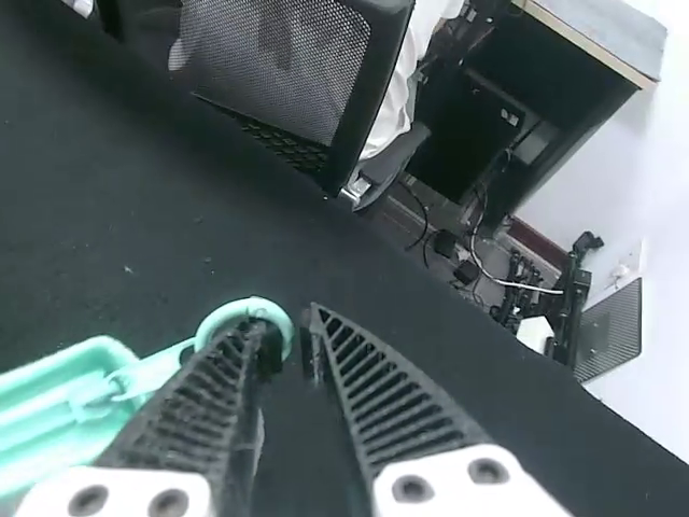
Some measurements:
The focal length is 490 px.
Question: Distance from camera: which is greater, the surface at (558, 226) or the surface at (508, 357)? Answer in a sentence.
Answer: In this photo, of the surface at (558, 226) and the surface at (508, 357), the more distant one is the surface at (558, 226).

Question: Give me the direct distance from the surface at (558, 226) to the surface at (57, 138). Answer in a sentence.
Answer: Measured point to point, the surface at (558, 226) and the surface at (57, 138) are 144.9 cm apart.

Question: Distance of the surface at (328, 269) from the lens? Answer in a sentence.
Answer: The camera is separated from the surface at (328, 269) by 43.3 cm.

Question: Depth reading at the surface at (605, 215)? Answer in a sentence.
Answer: The z-distance from the camera to the surface at (605, 215) is 140.3 cm.

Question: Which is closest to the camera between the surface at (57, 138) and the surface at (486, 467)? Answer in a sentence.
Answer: The surface at (57, 138) and the surface at (486, 467) differ in depth, and the closer of them is the surface at (486, 467).

